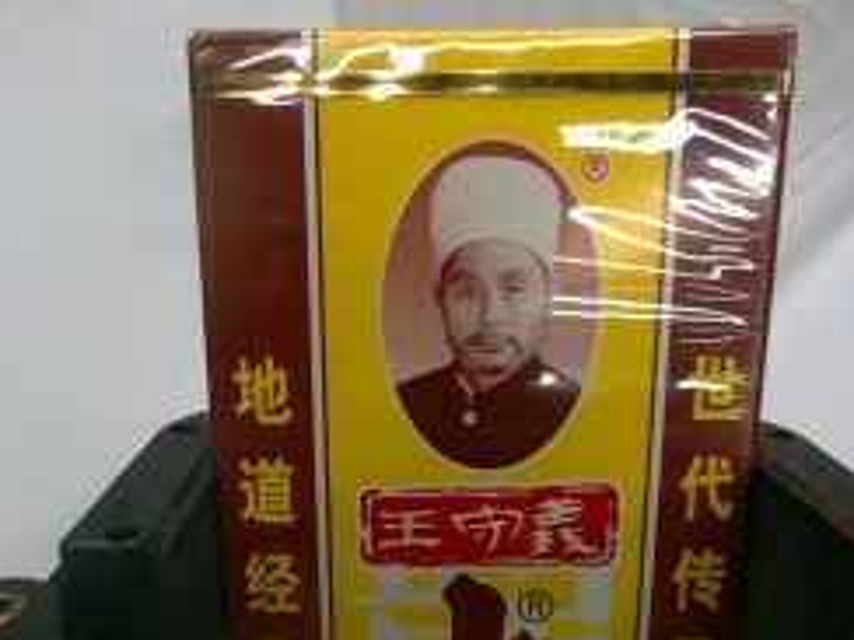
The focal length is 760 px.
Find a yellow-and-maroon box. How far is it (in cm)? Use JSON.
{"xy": [488, 197], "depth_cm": 7.1}
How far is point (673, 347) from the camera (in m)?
0.074
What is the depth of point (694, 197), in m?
0.071
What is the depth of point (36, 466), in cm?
19.7
